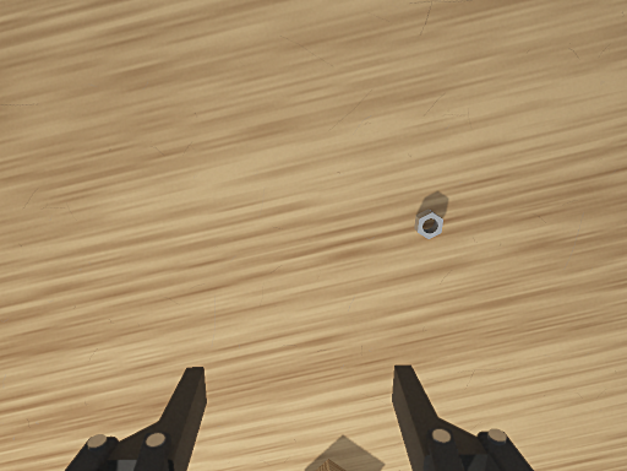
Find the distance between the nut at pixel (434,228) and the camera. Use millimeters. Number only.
295
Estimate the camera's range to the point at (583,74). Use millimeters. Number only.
271
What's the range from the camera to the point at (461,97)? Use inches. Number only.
10.7
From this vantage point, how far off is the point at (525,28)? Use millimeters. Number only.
260
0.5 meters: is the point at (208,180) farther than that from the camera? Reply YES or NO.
NO
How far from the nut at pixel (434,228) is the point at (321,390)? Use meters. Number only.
0.151
